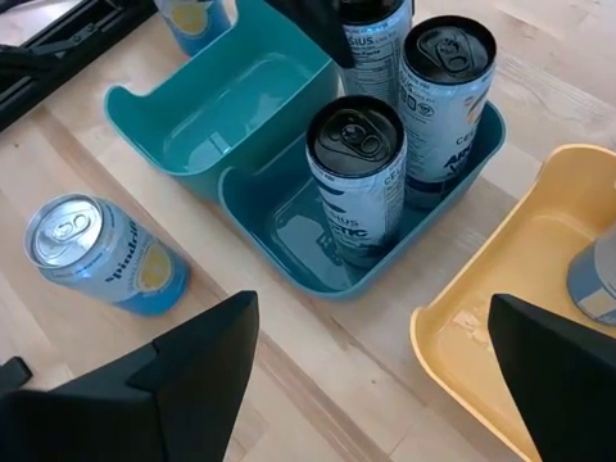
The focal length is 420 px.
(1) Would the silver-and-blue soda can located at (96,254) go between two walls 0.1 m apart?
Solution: Yes.
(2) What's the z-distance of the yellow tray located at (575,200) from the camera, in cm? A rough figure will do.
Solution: 34 cm.
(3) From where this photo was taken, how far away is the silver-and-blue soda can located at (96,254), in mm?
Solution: 267 mm.
